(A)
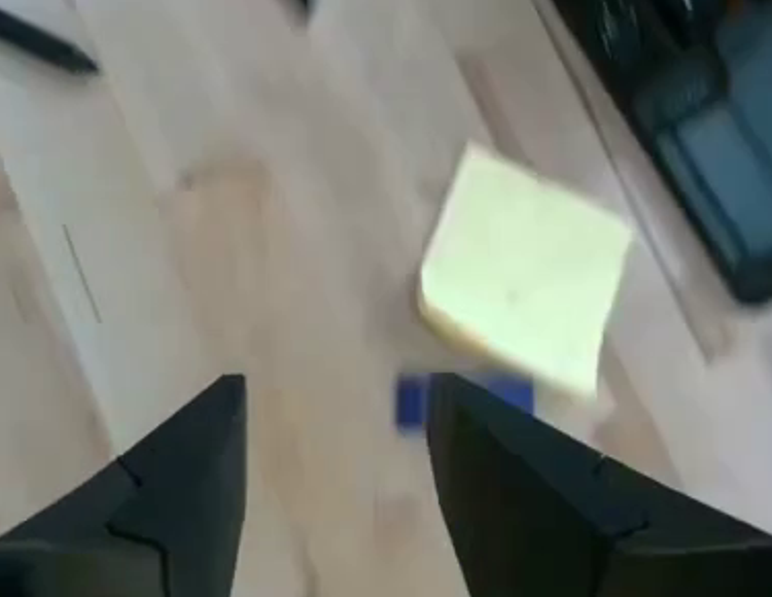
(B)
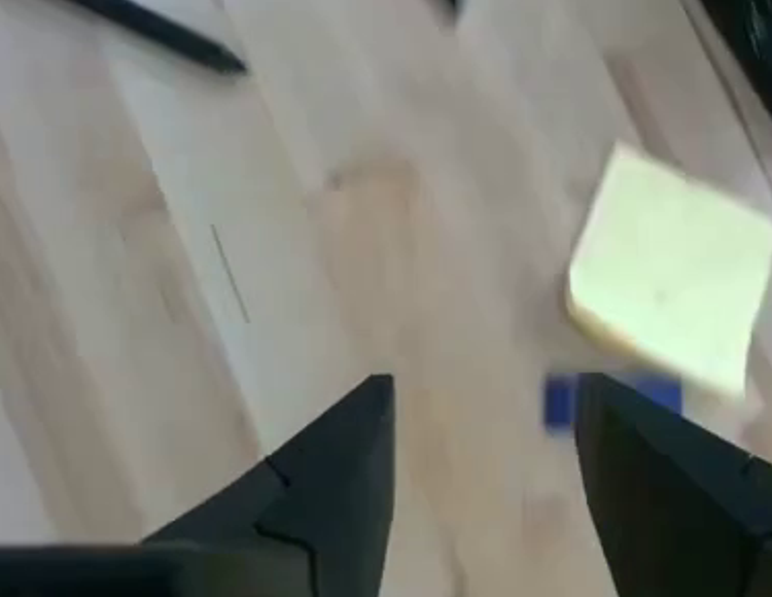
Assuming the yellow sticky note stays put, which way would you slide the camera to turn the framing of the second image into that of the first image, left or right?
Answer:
right
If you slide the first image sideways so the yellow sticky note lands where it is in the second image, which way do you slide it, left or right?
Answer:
right
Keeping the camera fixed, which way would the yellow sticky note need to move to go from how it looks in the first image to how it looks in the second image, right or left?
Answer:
right
